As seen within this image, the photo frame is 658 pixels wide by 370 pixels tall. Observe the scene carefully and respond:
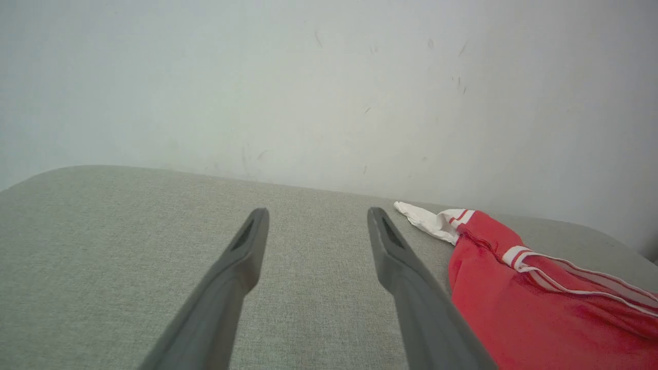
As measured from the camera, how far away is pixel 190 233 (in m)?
0.266

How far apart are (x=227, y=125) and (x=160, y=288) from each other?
35.9 centimetres

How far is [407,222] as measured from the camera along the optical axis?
36.3 centimetres

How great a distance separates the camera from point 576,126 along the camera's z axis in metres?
0.537

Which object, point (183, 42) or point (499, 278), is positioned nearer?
point (499, 278)

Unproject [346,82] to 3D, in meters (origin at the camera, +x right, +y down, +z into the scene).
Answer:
(0.039, -0.181, 0.471)

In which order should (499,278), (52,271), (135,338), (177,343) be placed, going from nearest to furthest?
(177,343) → (135,338) → (52,271) → (499,278)

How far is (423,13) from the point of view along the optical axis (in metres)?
0.421

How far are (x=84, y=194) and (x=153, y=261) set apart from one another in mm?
174

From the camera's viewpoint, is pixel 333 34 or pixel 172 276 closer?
pixel 172 276

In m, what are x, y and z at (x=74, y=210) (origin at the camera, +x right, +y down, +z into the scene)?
(-0.281, 0.035, 0.273)

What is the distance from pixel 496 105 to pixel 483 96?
0.038 meters

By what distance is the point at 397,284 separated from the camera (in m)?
0.074

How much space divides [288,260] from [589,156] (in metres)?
0.761

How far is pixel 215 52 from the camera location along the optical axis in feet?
1.428

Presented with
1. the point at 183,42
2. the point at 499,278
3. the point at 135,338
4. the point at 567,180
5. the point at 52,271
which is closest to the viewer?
the point at 135,338

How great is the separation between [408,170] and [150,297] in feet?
1.666

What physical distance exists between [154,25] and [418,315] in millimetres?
548

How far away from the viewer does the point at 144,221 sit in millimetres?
273

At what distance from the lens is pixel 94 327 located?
16.8cm

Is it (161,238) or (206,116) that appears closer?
(161,238)

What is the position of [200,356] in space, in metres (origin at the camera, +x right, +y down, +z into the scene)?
(-0.026, 0.037, 0.052)

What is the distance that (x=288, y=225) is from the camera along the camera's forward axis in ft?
1.003
